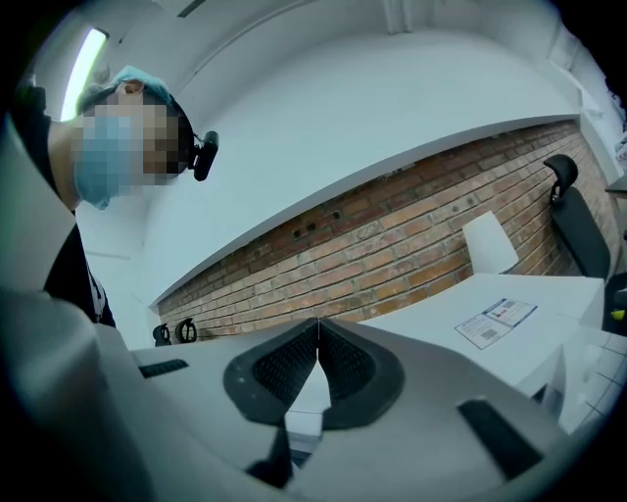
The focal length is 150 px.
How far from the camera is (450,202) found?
0.448 metres

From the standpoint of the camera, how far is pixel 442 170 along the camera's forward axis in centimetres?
46.5

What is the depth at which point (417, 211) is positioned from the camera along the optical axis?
49.4 centimetres

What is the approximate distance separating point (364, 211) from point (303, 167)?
300mm

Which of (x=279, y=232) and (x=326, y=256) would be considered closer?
(x=326, y=256)

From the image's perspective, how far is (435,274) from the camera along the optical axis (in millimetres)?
443

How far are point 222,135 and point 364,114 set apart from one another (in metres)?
1.025

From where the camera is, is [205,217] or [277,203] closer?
[277,203]

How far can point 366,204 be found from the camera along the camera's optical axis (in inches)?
22.41

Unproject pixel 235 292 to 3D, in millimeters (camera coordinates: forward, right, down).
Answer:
(768, -463, 267)

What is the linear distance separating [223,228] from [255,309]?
439 mm

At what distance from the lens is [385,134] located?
1.414 feet

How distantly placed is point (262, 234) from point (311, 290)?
38.2 cm

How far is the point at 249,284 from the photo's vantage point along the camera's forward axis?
0.735 metres

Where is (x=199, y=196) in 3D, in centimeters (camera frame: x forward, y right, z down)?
(82.2, -79.2, -33.6)

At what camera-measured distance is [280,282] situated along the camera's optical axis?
2.187 feet

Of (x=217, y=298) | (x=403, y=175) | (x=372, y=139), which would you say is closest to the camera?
(x=372, y=139)
